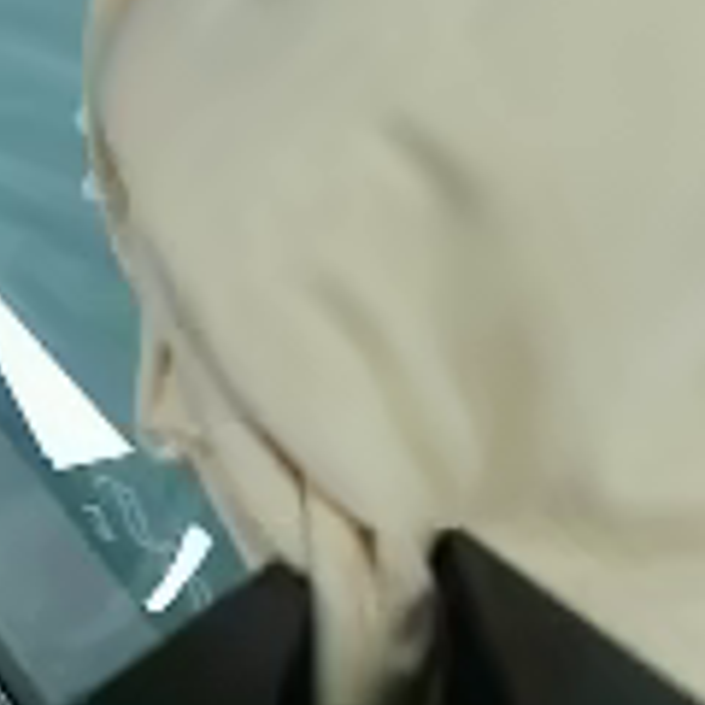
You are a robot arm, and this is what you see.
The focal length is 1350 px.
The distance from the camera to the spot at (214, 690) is 13.8 cm.
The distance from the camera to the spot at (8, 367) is 44.5 cm.
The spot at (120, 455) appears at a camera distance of 42.2 cm.
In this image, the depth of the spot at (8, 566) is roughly 44.3 cm.
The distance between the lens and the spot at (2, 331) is 44.7 cm.
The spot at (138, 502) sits 41.8 cm from the camera.
